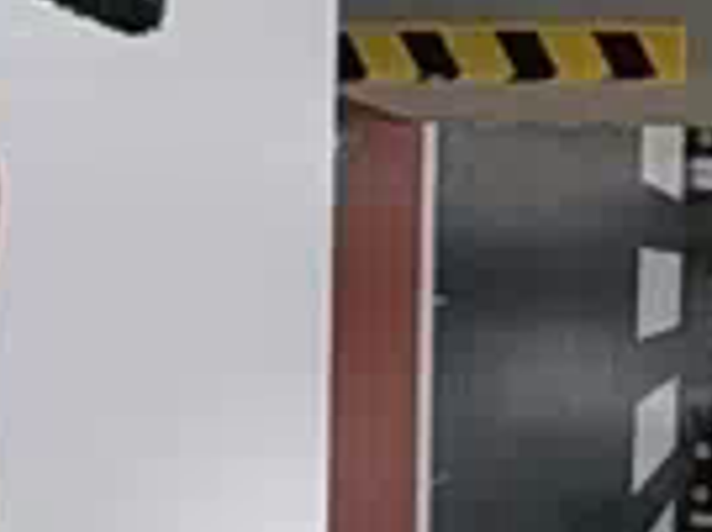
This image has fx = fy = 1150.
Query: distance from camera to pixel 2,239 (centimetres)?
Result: Pixel 2,239 is at a depth of 39.9 centimetres.
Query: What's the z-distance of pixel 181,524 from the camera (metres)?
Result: Pixel 181,524 is at a depth of 0.495 metres.
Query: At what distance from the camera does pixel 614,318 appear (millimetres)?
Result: Pixel 614,318 sits 5831 millimetres from the camera.
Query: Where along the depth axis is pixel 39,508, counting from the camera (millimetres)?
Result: Pixel 39,508 lies at roughly 417 millimetres from the camera.
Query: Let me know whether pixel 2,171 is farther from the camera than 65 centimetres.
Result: no
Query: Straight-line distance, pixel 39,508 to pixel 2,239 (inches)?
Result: A straight line from pixel 39,508 to pixel 2,239 would be 3.6 inches long.
